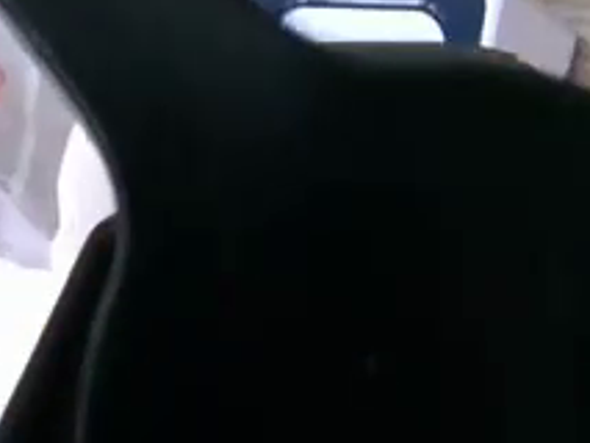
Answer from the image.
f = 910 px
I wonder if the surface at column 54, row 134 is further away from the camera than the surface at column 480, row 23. yes
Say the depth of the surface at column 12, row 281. roughly 367 mm
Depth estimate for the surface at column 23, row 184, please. roughly 456 mm
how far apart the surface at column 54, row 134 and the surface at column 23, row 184 roughly 30 mm
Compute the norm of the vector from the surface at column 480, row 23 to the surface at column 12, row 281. roughly 213 mm
